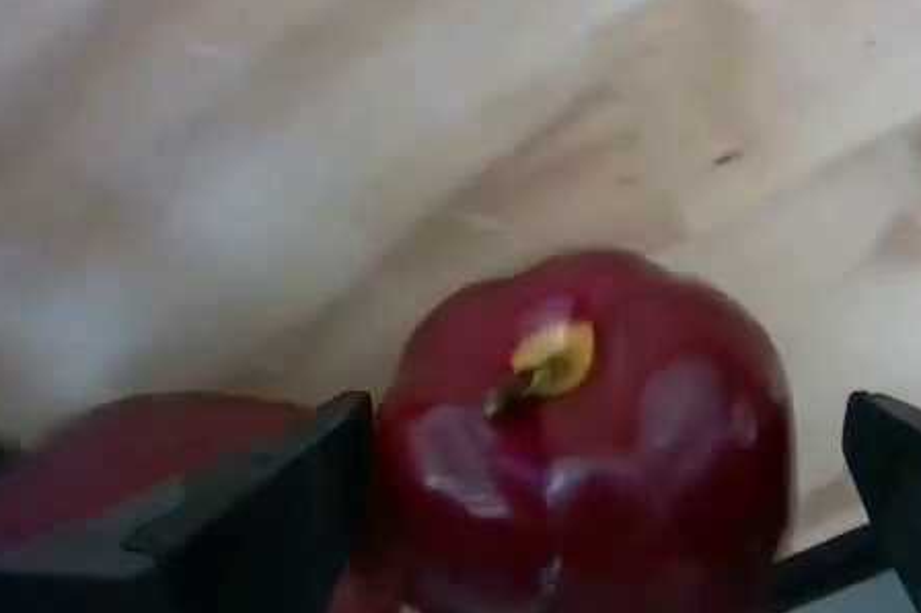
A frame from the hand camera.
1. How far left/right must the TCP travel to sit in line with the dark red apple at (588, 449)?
left by 0.5 cm
